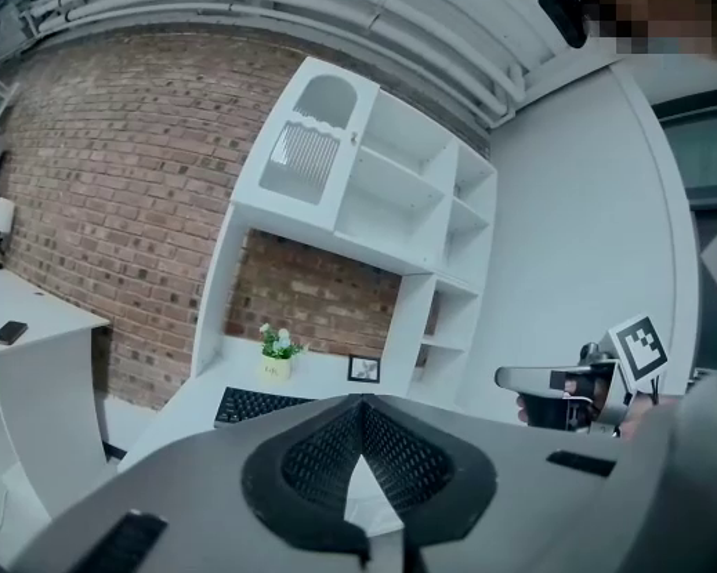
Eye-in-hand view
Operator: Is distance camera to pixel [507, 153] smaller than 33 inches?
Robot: No
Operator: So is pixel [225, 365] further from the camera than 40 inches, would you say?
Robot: No
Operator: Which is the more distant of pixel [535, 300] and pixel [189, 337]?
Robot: The farther one is pixel [535, 300].
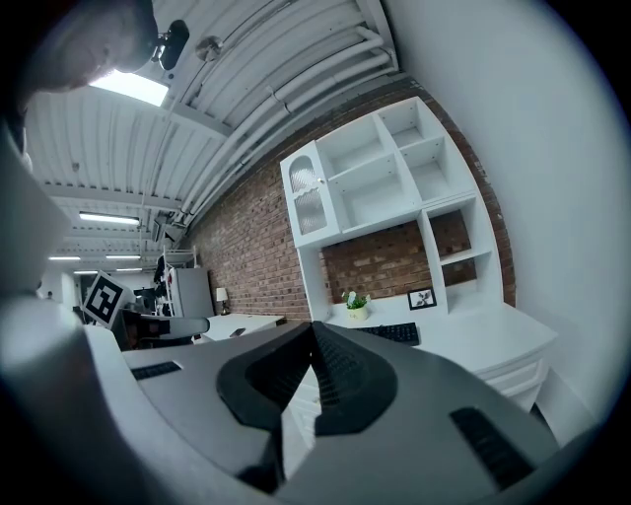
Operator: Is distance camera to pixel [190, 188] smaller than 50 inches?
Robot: No
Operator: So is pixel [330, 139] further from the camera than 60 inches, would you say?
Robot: No
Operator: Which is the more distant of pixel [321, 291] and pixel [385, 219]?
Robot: The farther one is pixel [321, 291].
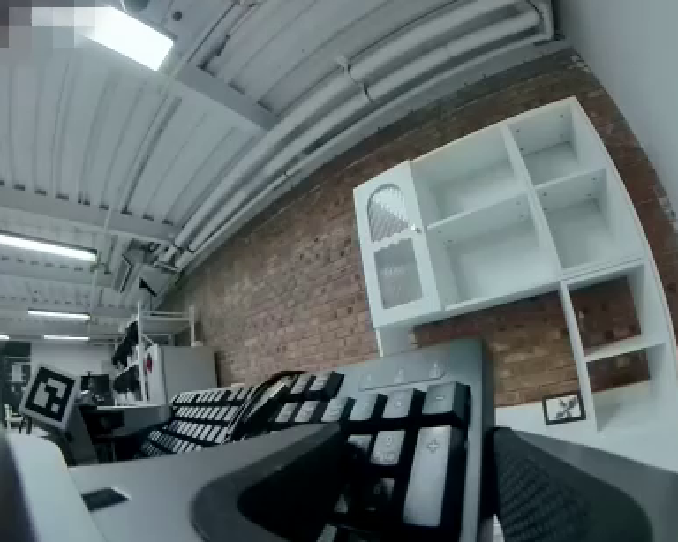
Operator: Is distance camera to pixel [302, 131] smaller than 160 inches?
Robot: Yes
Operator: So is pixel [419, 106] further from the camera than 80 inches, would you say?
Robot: No
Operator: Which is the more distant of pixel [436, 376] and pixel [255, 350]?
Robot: The farther one is pixel [255, 350].
